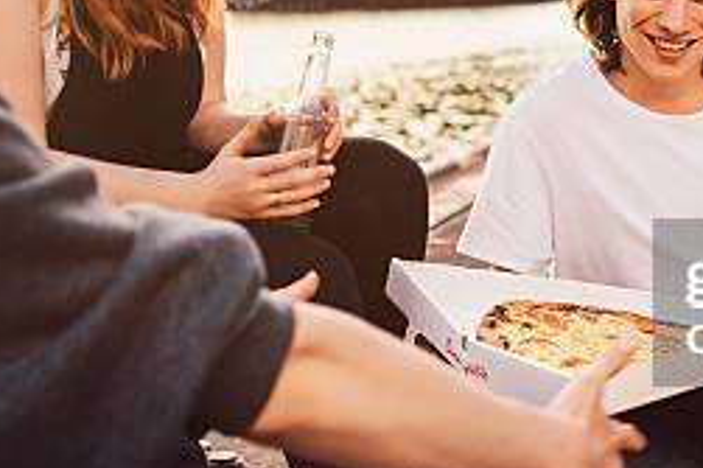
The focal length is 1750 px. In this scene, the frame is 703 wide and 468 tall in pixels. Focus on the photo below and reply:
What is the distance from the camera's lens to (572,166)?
367 cm

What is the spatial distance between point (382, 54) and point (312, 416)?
2720 cm

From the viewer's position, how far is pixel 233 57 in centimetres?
3001

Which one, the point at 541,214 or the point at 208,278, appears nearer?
the point at 208,278

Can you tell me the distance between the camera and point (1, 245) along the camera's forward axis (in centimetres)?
143

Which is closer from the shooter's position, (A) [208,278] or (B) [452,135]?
(A) [208,278]

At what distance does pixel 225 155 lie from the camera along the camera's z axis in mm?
3200

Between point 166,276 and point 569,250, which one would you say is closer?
point 166,276

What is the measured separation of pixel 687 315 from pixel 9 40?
1317mm

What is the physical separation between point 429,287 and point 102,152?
0.76m

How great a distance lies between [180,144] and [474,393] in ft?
6.67

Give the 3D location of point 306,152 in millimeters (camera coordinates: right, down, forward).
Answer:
(-82, -149, 3221)

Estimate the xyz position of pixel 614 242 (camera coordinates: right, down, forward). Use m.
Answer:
(0.56, 0.02, 3.69)

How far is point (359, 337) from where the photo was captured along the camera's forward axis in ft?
5.43

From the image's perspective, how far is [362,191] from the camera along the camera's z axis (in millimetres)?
3662

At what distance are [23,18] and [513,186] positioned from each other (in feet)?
3.65

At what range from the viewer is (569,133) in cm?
368

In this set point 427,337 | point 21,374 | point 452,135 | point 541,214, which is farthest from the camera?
point 452,135

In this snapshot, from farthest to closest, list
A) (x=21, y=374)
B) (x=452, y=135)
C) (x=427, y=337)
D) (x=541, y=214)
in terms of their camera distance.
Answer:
(x=452, y=135)
(x=541, y=214)
(x=427, y=337)
(x=21, y=374)

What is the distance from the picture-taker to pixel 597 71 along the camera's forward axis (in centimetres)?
375

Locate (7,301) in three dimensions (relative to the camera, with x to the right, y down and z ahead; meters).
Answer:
(-0.27, 0.05, 1.43)

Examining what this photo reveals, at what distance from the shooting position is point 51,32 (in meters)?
3.28

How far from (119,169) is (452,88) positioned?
16.4 metres
